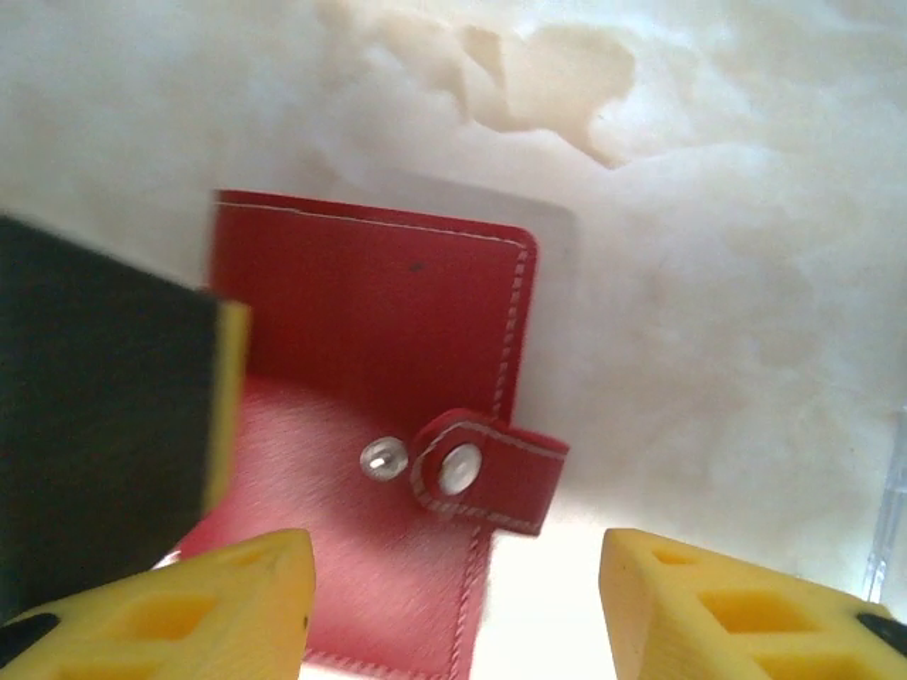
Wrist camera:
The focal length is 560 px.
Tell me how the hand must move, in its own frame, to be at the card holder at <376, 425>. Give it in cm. 1.7 left, 0.4 up, 3.3 forward
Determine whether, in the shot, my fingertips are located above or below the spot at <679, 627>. above
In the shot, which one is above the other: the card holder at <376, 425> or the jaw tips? the card holder at <376, 425>
